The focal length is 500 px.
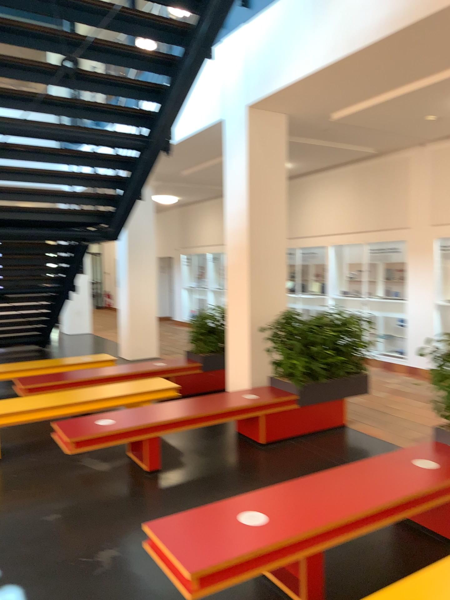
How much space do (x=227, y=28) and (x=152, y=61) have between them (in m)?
0.74

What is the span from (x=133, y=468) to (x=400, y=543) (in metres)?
2.23

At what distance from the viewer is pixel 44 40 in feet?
13.3

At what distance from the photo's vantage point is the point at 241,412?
14.9 ft

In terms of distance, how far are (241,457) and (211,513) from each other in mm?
2058

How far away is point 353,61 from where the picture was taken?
14.4 feet

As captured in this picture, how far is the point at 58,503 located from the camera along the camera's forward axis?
3.65m

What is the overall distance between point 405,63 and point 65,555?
180 inches

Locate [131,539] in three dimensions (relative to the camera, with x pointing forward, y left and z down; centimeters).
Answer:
(318, 59, 156)

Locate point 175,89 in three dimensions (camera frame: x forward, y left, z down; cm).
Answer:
(474, 46, -194)

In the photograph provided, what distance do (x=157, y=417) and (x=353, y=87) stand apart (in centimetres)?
351

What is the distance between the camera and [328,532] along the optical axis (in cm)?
249

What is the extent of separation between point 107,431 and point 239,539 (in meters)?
2.01

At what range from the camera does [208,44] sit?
14.4ft

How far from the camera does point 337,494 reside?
9.09 feet

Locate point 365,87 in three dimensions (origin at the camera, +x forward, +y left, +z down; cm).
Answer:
(462, -131, -191)

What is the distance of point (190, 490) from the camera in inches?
152

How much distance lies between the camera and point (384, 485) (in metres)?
2.88
